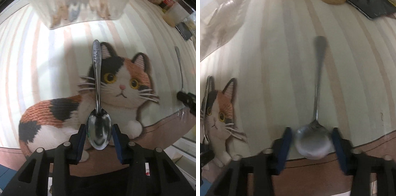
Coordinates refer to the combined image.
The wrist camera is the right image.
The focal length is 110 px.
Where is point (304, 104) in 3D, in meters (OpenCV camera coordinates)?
(0.008, 0.008, 0.133)

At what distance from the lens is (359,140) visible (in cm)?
11.8

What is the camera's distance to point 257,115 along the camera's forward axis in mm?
139

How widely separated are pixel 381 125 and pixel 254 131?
17.6 cm

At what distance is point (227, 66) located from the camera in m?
0.158

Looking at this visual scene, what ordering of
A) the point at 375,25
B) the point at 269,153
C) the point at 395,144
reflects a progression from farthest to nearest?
the point at 375,25
the point at 395,144
the point at 269,153

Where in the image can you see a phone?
[372, 6]

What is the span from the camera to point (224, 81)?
15.4cm

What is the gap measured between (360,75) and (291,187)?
0.187m

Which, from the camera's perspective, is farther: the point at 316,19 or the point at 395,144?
the point at 316,19

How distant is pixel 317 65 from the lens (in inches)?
5.40

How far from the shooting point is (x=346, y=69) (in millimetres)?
133

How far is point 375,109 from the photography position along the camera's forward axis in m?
0.121

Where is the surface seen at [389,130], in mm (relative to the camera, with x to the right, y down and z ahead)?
(131, 47, 113)

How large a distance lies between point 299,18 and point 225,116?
19.8 cm

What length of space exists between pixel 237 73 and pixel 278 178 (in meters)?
0.166

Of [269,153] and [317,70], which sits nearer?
[269,153]

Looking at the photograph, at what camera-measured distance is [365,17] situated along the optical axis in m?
0.143
